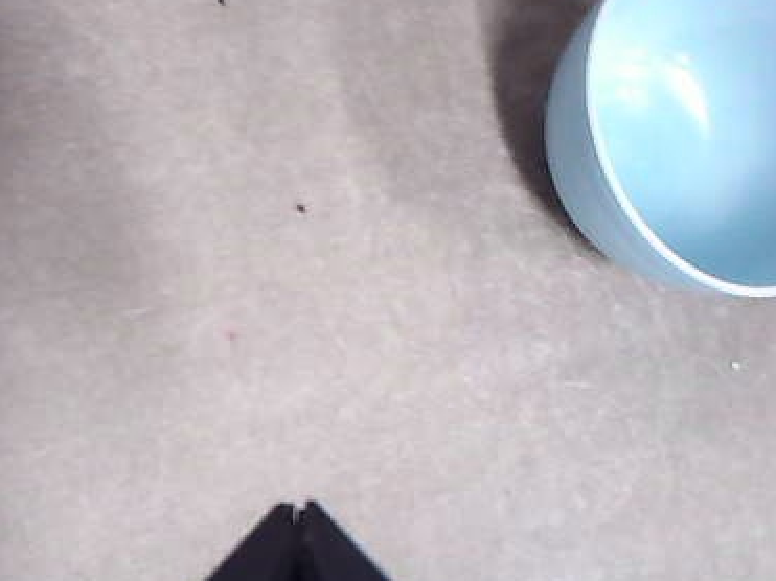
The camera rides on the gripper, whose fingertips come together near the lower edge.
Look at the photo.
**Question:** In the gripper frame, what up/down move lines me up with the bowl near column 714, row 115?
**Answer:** 2.5 centimeters up

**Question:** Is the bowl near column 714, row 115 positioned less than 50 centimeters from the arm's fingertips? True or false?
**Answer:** true

